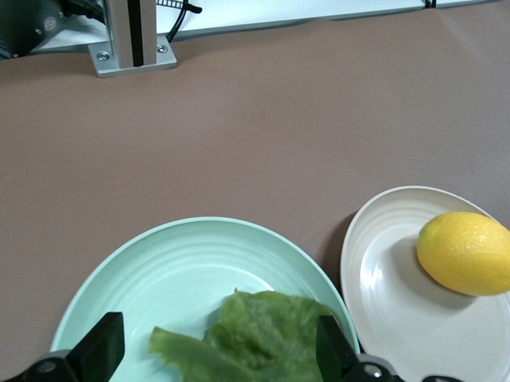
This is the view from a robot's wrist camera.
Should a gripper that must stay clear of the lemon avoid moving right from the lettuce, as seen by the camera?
yes
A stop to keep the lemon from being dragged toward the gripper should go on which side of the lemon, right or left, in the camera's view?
left
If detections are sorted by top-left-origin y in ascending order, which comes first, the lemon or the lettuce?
the lemon
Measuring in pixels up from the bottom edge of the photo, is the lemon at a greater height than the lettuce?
yes
